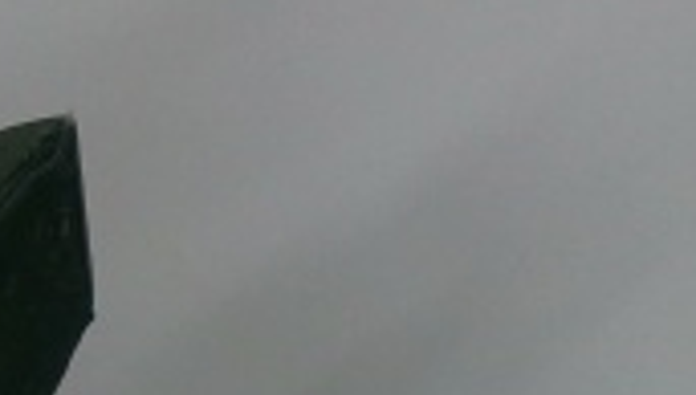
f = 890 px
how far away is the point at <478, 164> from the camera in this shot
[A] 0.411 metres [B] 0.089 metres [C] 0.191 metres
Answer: C
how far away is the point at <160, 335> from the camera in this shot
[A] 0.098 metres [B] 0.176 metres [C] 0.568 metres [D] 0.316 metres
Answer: B
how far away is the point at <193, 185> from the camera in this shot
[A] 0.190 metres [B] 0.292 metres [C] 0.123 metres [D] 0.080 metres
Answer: A
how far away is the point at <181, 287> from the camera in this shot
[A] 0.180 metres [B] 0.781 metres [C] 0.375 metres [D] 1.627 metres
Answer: A
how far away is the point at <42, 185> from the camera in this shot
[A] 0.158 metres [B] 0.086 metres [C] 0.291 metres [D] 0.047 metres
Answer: B
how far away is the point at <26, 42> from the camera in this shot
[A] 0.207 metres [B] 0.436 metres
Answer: A
